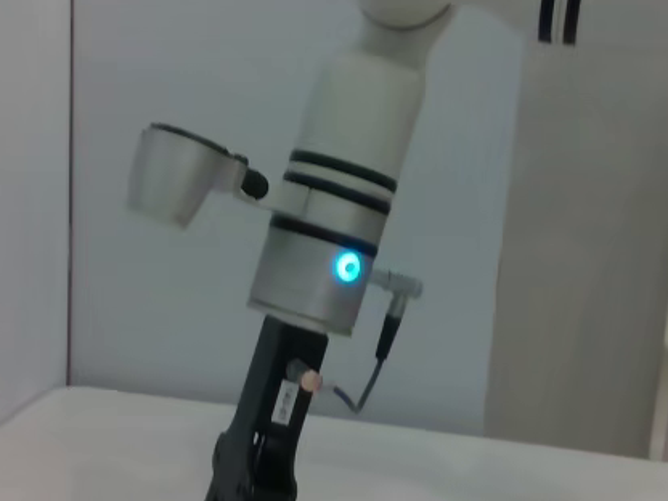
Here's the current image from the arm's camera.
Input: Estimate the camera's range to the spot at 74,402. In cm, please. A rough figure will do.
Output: 87 cm
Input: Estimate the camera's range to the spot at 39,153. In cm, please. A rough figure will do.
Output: 83 cm
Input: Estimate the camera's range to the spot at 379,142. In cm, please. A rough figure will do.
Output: 45 cm
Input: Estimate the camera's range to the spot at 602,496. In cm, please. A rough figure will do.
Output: 76 cm
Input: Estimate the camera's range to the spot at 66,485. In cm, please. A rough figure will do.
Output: 70 cm
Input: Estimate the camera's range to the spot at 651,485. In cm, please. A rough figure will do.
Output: 79 cm
